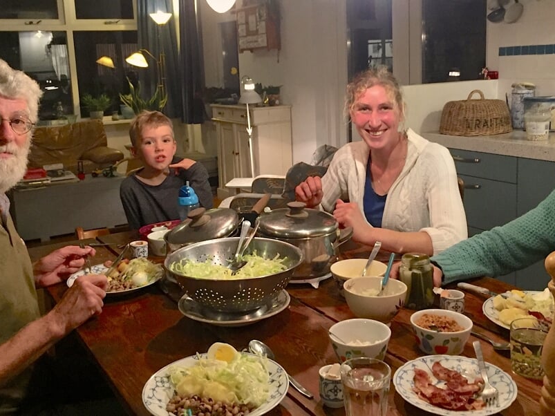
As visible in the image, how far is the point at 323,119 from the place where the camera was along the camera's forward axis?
5.25 meters

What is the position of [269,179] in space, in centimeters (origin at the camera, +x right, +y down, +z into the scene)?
(-5, -17, 358)

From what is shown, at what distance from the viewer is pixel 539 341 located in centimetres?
115

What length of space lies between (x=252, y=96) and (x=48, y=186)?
5.91 ft

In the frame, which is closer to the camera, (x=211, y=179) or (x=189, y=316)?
(x=189, y=316)

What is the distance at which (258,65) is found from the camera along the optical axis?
613 centimetres

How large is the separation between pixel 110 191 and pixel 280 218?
354cm

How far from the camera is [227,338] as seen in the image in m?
1.38

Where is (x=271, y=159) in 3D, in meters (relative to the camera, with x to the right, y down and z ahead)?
(-0.06, -0.45, 5.66)

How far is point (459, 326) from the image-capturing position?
1.28m

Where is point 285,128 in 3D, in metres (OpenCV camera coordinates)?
(0.07, -0.74, 5.66)

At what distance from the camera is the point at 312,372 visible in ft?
4.00

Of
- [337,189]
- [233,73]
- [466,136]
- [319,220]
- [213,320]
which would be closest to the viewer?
[213,320]

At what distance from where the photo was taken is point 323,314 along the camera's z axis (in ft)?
4.91

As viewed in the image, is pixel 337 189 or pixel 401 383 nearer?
pixel 401 383

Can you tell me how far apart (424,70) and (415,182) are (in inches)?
103

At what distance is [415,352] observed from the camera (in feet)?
4.19

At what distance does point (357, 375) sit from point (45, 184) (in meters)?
4.26

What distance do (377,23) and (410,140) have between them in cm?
288

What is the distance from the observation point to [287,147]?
18.7 ft

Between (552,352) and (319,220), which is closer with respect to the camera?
(552,352)

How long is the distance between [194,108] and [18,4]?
216 centimetres

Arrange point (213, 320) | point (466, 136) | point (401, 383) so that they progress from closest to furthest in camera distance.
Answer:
1. point (401, 383)
2. point (213, 320)
3. point (466, 136)
